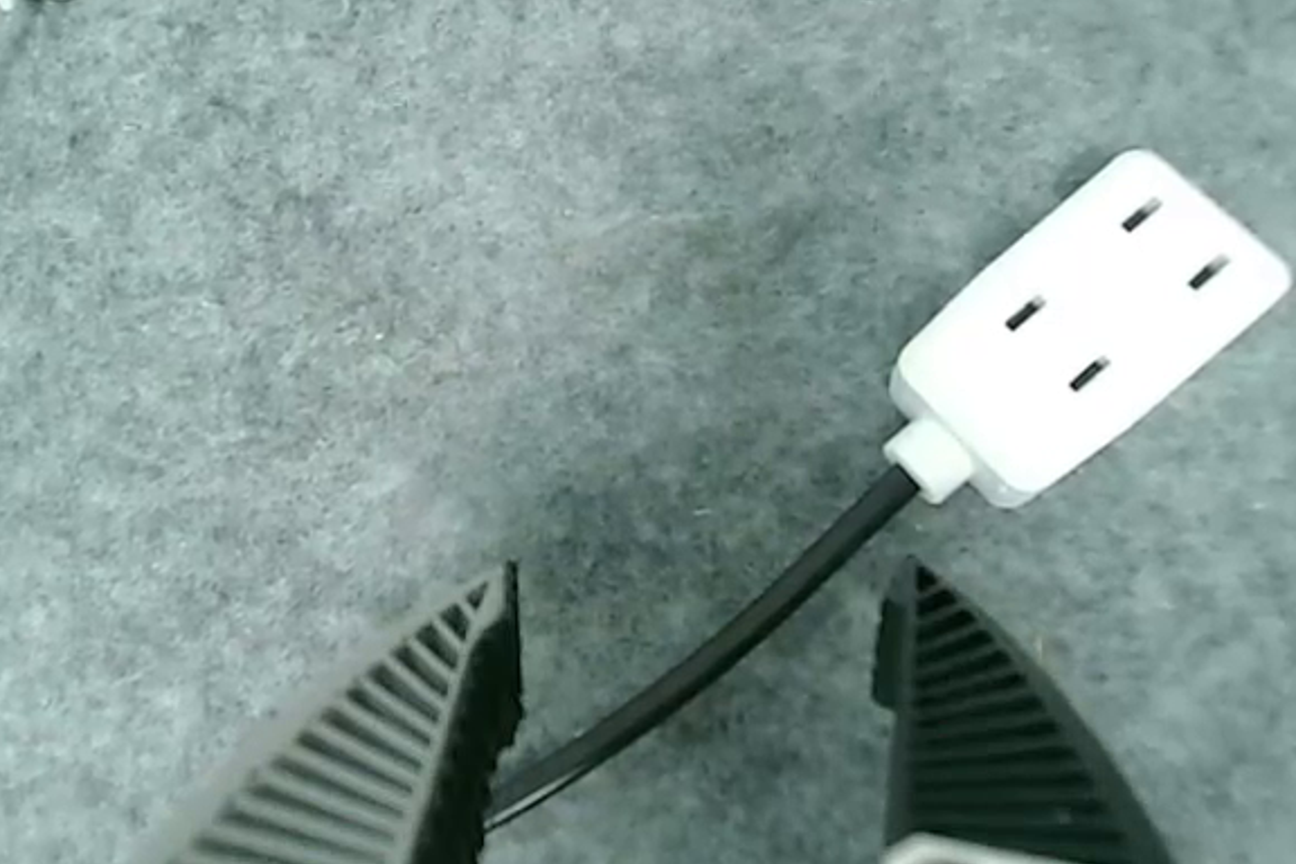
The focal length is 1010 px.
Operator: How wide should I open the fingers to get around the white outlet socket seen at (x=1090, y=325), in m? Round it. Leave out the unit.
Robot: 0.03
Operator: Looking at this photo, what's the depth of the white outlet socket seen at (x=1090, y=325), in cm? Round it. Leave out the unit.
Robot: 14
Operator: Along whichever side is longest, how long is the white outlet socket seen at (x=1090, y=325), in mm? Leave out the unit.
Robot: 49
